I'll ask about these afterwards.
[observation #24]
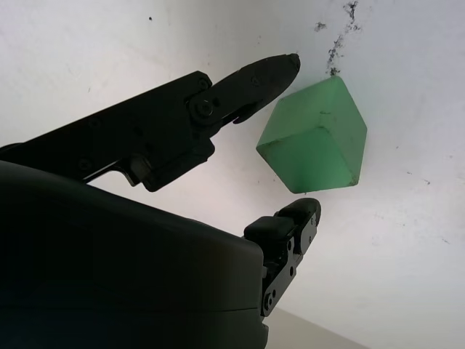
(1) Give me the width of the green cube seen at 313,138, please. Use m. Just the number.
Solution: 0.068
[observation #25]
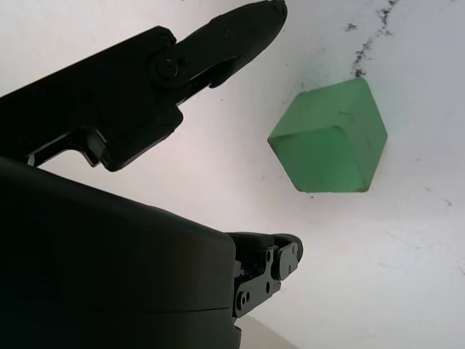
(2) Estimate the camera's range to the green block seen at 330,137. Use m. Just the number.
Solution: 0.172
